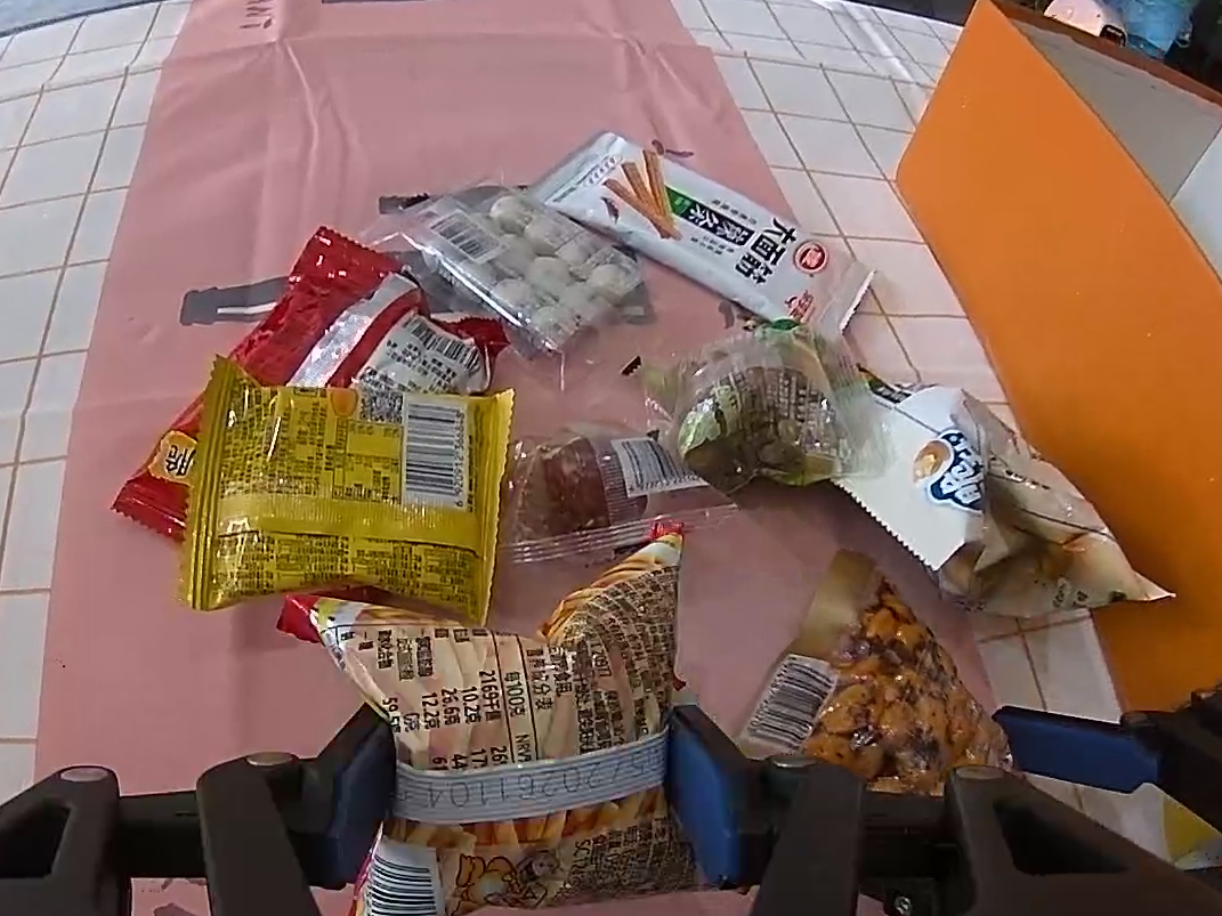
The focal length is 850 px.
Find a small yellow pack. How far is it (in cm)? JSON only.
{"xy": [310, 494], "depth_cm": 21.5}
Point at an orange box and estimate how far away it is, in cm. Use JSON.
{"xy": [1186, 334], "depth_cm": 21.3}
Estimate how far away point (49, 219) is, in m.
0.304
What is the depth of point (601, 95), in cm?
38.0
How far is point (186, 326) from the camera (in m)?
0.281
